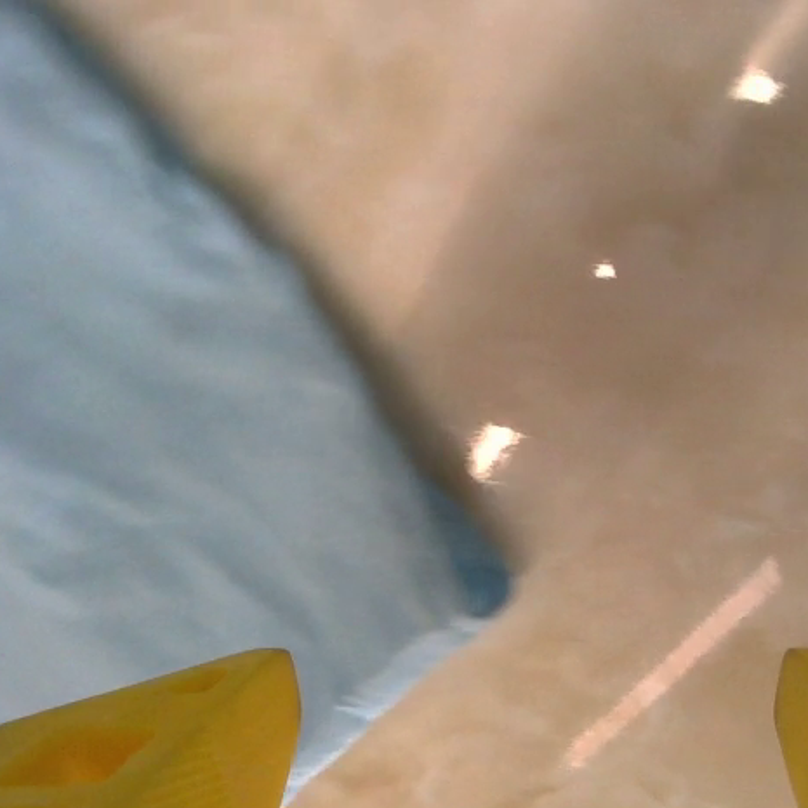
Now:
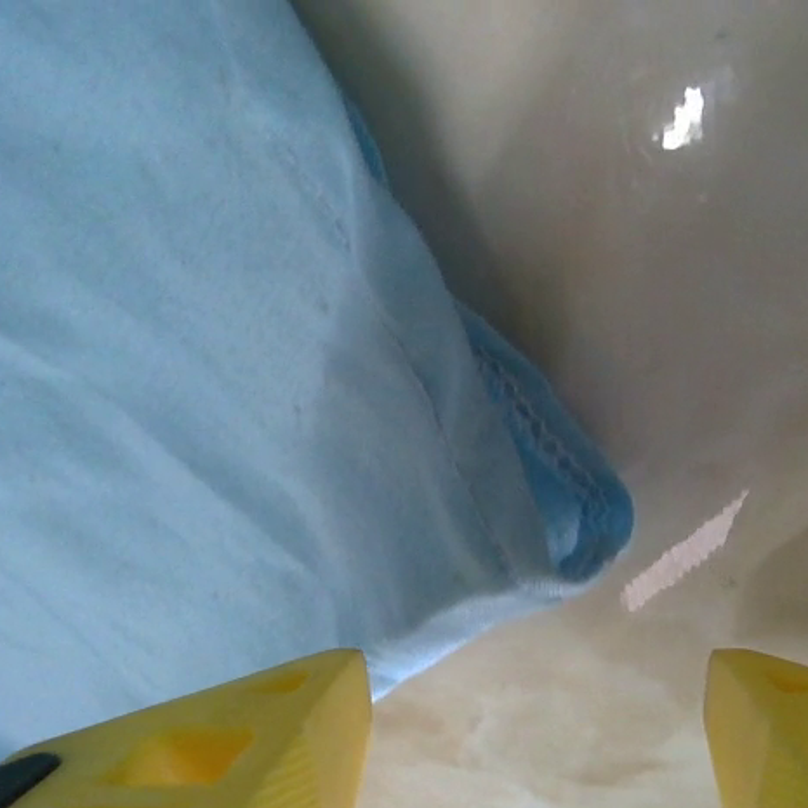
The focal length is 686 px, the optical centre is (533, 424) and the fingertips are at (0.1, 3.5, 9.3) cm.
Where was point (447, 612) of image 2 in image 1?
[404, 650]
